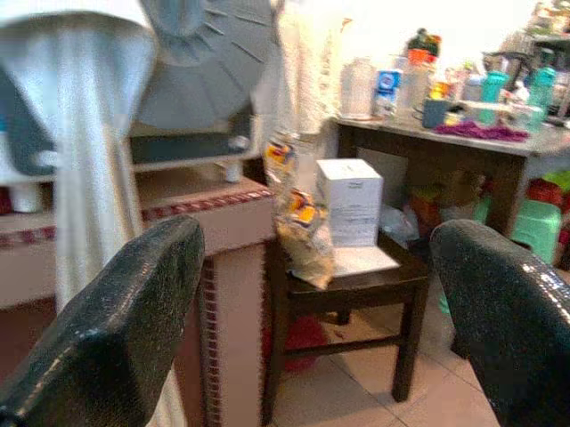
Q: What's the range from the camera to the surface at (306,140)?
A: I'd say 48.2 in.
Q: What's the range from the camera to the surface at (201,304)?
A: I'd say 22.1 in.
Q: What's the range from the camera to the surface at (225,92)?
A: I'd say 16.4 in.
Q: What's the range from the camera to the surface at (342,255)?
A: I'd say 36.1 in.
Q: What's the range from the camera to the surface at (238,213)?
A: I'd say 19.7 in.
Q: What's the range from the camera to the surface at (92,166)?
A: I'd say 13.9 in.
